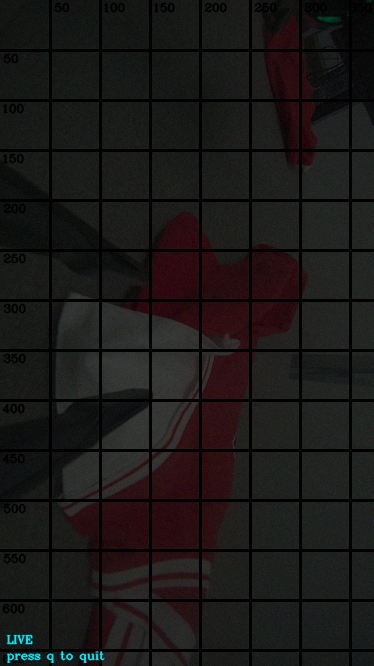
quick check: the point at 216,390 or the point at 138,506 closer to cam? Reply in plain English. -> Between the point at 216,390 and the point at 138,506, the one closer to the camera is the point at 138,506.
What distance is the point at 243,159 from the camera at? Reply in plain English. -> In camera coordinates, the point at 243,159 has a depth of 295 millimeters.
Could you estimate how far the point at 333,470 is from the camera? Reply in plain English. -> In camera coordinates, the point at 333,470 has a depth of 539 millimeters.
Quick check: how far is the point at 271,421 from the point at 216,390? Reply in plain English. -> A string stretched from the point at 271,421 to the point at 216,390 would measure 216 millimeters.
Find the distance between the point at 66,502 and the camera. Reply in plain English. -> The picture puts the point at 66,502 at a depth of 134 millimeters.
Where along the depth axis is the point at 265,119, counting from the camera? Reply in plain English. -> The camera depth at the point at 265,119 is 347 millimeters.
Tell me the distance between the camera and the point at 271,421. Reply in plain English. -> The depth of the point at 271,421 is 376 millimeters.
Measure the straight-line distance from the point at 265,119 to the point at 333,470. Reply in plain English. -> From the point at 265,119 to the point at 333,470 it is 657 millimeters.
